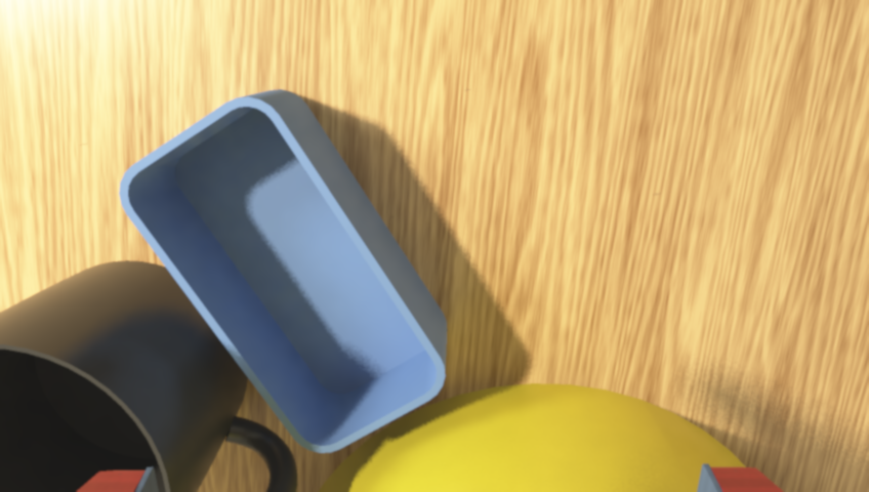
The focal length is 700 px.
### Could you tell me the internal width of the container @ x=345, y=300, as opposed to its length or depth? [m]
0.054 metres

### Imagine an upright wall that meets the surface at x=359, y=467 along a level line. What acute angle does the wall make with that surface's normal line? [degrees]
88°

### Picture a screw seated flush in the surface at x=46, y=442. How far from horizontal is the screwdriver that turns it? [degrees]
3°

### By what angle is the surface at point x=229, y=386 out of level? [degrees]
88°

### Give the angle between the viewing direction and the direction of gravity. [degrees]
16°

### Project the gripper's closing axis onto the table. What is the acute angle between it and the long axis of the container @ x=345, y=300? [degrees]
58°

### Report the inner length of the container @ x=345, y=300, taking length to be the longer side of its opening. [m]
0.110 metres

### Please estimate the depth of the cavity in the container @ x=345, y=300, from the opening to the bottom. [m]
0.038 metres

